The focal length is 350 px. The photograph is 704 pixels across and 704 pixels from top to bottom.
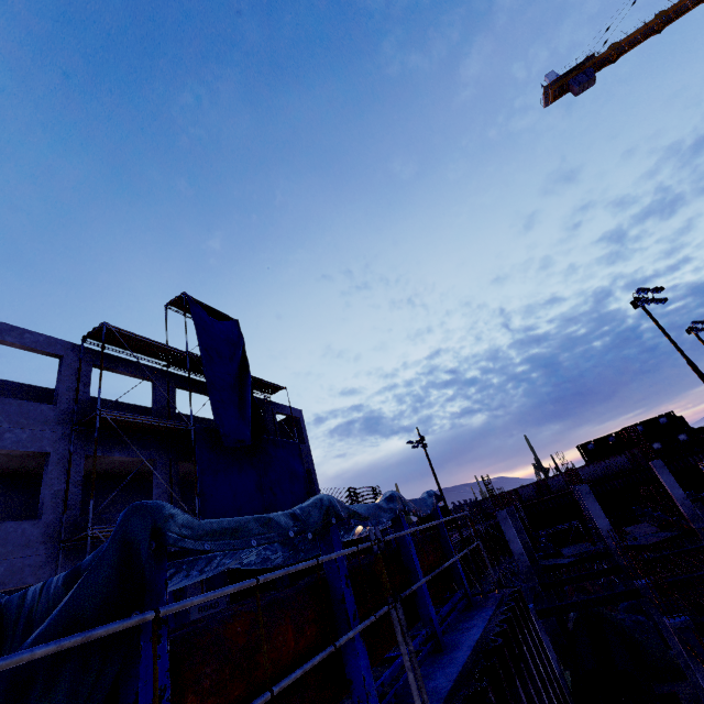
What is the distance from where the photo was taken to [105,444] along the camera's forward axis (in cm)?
1402

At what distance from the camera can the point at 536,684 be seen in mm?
4387

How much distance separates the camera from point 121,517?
6.26 feet

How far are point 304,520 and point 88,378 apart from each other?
51.5 ft

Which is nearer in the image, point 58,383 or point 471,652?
point 471,652

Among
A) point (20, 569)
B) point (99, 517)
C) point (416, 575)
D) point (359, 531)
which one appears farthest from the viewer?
point (99, 517)

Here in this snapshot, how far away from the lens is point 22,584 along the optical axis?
1026 centimetres

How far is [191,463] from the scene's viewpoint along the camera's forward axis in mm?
17422

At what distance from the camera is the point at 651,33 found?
45938mm

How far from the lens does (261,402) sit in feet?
79.0

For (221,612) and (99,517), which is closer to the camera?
(221,612)

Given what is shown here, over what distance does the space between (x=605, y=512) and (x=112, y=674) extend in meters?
55.1

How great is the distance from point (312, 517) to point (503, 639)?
3.14 meters

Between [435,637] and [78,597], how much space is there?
4.12m

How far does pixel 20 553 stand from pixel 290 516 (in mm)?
12878

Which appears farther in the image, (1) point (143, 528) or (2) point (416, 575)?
(2) point (416, 575)

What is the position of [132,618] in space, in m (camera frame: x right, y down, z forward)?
(-0.89, 1.09, 1.43)

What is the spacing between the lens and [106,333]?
15.2m

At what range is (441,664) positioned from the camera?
3.79 m

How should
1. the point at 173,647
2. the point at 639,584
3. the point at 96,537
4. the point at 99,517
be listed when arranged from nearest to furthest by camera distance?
the point at 173,647 < the point at 96,537 < the point at 99,517 < the point at 639,584

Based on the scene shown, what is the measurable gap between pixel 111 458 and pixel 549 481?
52.0m

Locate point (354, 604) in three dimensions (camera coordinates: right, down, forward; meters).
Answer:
(0.02, 2.26, 3.15)

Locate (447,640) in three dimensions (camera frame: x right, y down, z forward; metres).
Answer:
(1.21, 3.67, 4.48)
